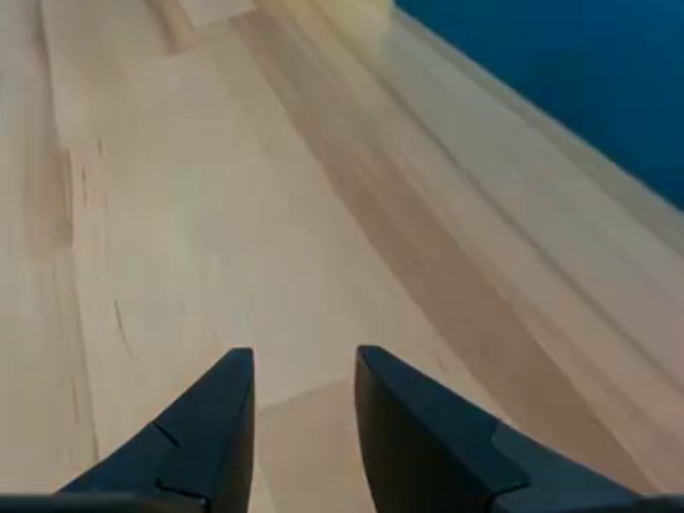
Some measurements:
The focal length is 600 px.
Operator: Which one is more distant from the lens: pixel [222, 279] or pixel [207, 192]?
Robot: pixel [207, 192]
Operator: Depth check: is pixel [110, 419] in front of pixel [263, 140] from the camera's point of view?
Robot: yes
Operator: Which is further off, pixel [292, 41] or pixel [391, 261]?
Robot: pixel [292, 41]
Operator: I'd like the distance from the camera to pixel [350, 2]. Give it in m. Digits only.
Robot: 0.359
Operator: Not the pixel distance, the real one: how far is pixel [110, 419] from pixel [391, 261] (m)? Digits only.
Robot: 0.108
